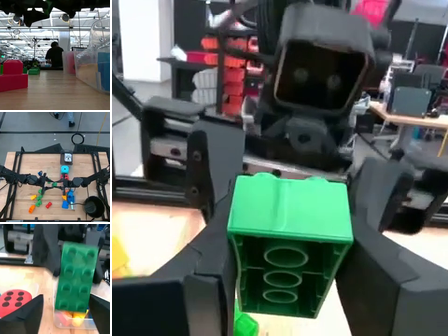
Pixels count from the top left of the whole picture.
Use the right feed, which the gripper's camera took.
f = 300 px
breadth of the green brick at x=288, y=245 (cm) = 3.1
